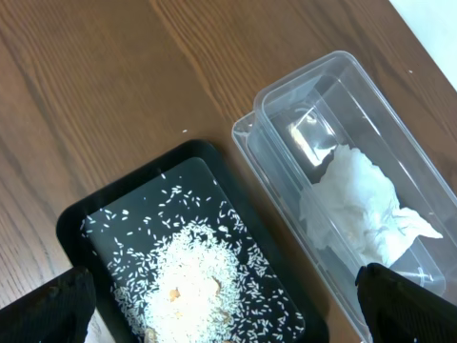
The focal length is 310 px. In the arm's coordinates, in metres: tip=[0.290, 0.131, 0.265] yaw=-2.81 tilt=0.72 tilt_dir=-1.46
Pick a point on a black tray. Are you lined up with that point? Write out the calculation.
Black tray: at (114, 198)
Where the gripper would land if lowered vertically: (176, 255)
Offset right in the image ≈ -0.075 m
Offset up in the image ≈ 0.064 m
Image right, in the arm's axes = (cos(yaw), sin(yaw)) = (cos(-2.81), sin(-2.81)) = (-0.946, -0.326)
Image up, in the arm's axes = (-sin(yaw), cos(yaw)) = (0.326, -0.946)
Move = offset right × image right + offset up × image up = -0.075 × (-0.946, -0.326) + 0.064 × (0.326, -0.946) = (0.092, -0.036) m
Target = tip + move = (0.290, 0.131) + (0.092, -0.036) = (0.382, 0.095) m
Length of the move = √(0.092² + (-0.036)²) = 0.099 m
Lined up (within 0.02 m)? 0.099 ≥ 0.02, so no
